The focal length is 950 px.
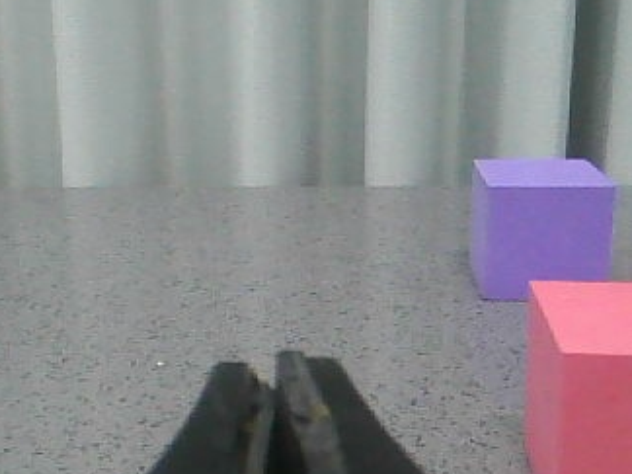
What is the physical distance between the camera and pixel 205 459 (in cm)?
9.3

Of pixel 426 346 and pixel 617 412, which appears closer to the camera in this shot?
pixel 617 412

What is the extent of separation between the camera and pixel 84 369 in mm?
414

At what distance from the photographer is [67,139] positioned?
710mm

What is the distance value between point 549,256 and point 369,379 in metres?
0.13

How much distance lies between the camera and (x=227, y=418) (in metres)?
0.10

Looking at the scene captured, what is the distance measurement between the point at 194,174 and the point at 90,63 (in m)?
0.12

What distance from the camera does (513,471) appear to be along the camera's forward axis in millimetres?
335

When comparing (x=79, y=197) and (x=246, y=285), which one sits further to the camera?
(x=79, y=197)

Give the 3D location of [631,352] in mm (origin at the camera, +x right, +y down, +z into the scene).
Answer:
(91, 33, 283)

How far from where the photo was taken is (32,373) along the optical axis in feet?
1.34

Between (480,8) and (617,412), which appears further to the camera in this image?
(480,8)

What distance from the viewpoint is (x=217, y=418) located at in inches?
4.03

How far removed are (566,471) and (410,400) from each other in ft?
0.32

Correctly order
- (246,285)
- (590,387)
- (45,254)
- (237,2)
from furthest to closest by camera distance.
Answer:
1. (237,2)
2. (45,254)
3. (246,285)
4. (590,387)

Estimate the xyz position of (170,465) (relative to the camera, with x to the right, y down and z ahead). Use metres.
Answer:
(-0.014, 0.022, 0.092)

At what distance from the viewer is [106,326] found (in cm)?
45.9

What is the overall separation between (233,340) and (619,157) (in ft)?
1.31

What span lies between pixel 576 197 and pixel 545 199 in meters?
0.01

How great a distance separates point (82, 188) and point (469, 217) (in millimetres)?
293

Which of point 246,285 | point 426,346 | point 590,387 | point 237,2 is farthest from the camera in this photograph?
point 237,2

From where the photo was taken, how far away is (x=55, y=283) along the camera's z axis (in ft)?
1.70

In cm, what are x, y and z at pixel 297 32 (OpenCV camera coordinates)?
(-1.4, -15.2, 70.4)
